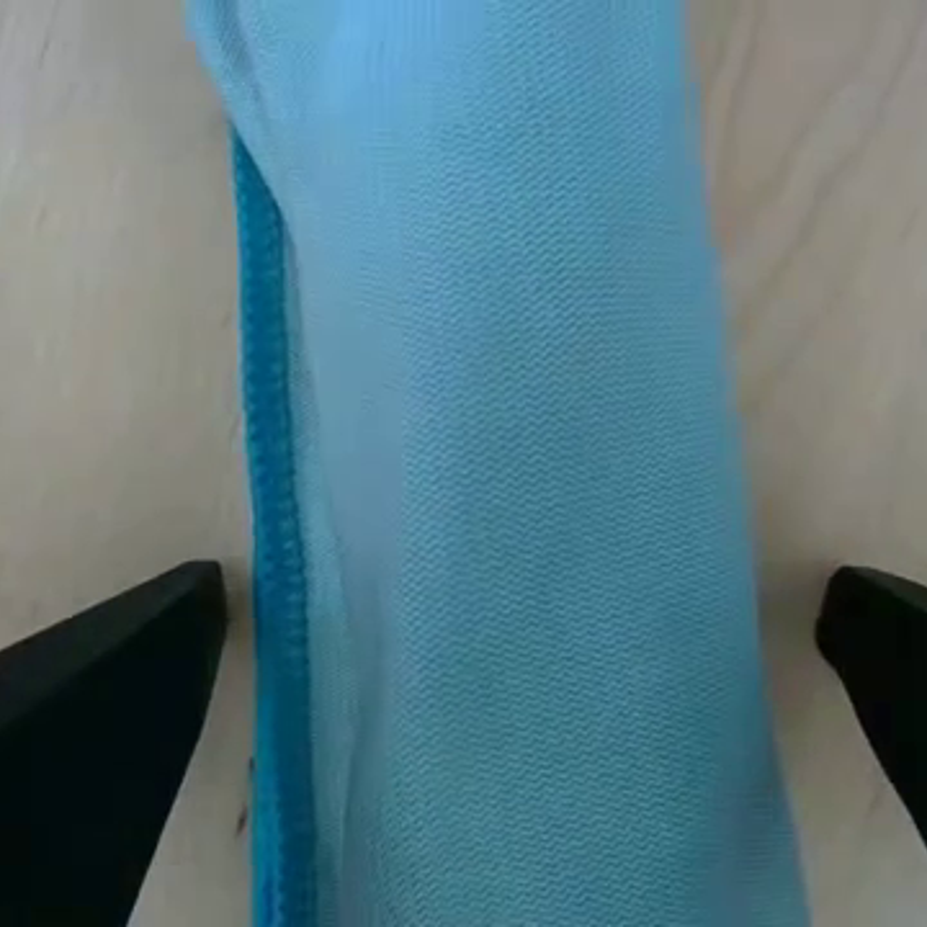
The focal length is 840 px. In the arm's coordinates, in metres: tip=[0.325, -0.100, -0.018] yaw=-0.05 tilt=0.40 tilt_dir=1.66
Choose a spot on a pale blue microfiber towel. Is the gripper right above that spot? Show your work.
Pale blue microfiber towel: at (521, 776)
Where the gripper would land: (526, 616)
Error right in the picture: about -0.001 m
Error up in the picture: about -0.017 m
Picture right, in the arm's axes = (cos(yaw), sin(yaw)) = (cos(-0.05), sin(-0.05)) = (0.999, -0.050)
Picture up, in the arm's axes = (-sin(yaw), cos(yaw)) = (0.050, 0.999)
Move = error right * picture right + error up * picture up = -0.001 * (0.999, -0.050) + (-0.017) * (0.050, 0.999) = (-0.002, -0.017) m
Goal = tip + move = (0.325, -0.100) + (-0.002, -0.017) = (0.323, -0.117) m
Distance to move = sqrt((-0.002)^2 + (-0.017)^2) = 0.017 m
Lined up (within 0.02 m)? 0.017 < 0.02, so yes
